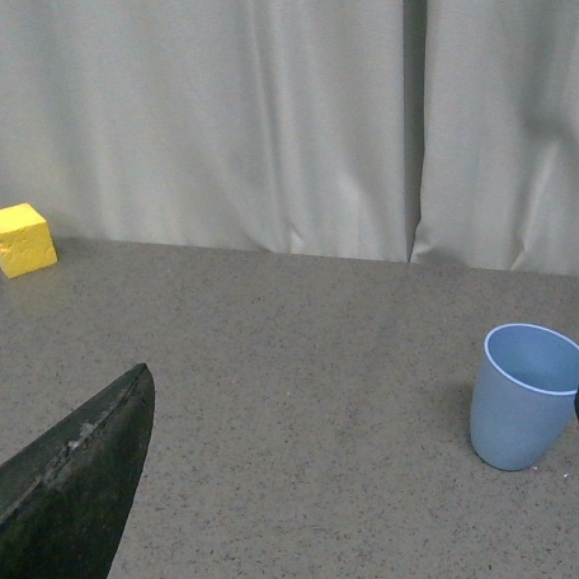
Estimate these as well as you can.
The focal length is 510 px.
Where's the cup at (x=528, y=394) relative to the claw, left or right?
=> Right.
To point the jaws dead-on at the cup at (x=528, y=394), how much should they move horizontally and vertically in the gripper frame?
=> Right 13.3 cm; down 16.2 cm.
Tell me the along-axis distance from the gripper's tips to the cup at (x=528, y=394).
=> 18.0 cm.
